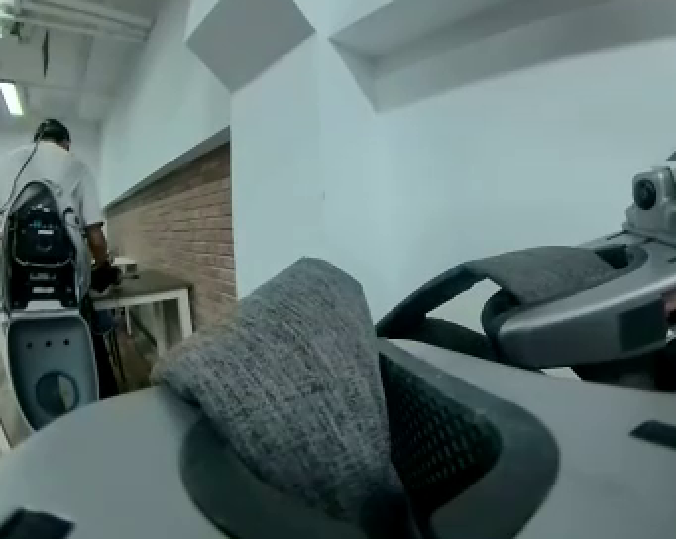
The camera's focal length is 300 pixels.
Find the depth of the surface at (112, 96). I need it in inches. 139.8 inches.
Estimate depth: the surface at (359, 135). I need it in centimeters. 64.4 centimeters.
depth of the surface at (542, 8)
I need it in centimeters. 35.8 centimeters.
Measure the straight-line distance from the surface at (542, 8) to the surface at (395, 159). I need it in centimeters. 46.3 centimeters.
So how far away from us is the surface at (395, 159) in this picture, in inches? 26.7 inches.
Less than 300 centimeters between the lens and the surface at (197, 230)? Yep.
